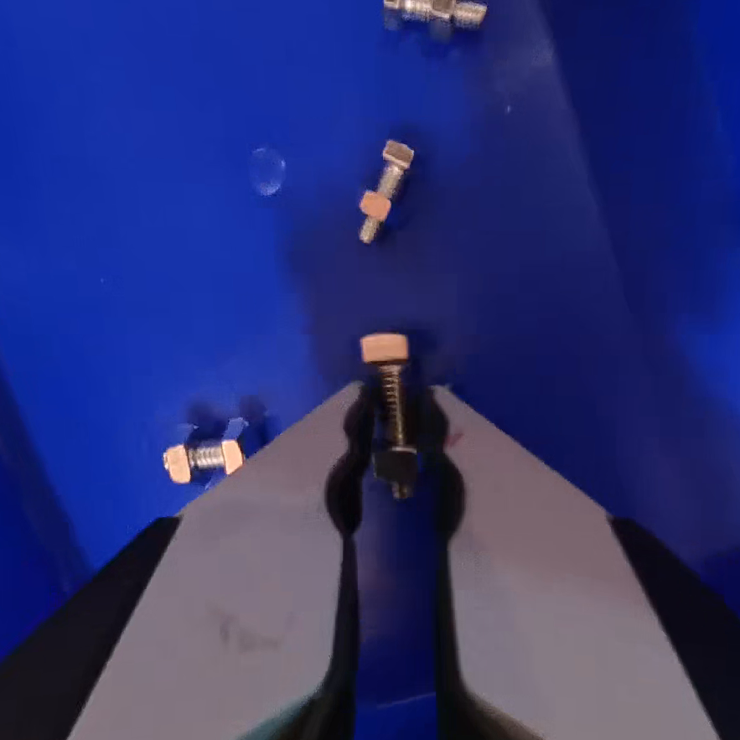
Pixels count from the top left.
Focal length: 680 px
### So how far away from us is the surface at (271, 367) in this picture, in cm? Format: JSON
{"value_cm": 16}

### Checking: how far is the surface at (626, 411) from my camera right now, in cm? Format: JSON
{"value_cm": 15}

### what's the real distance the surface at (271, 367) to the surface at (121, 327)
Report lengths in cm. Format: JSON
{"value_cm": 4}

